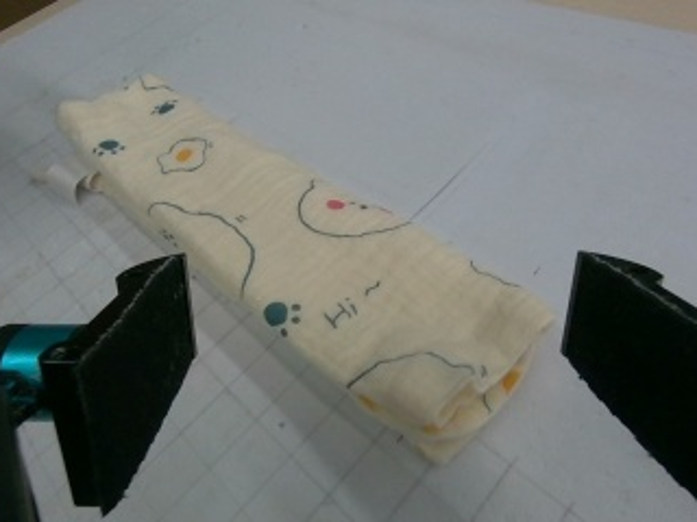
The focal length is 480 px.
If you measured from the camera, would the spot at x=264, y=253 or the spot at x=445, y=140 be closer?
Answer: spot at x=264, y=253
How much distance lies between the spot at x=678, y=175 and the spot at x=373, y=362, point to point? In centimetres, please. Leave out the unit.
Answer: 16.8
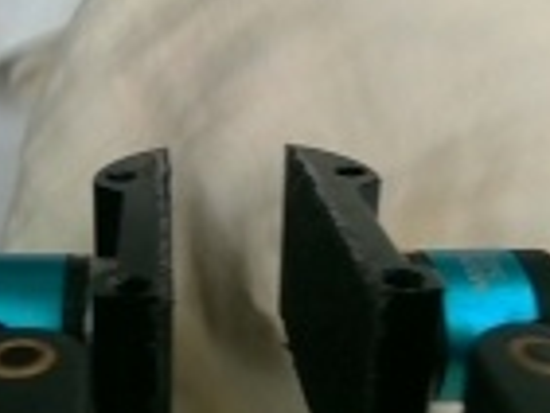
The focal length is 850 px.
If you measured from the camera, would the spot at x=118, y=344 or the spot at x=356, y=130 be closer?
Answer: spot at x=118, y=344
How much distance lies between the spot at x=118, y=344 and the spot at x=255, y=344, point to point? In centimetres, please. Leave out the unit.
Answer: 5.5
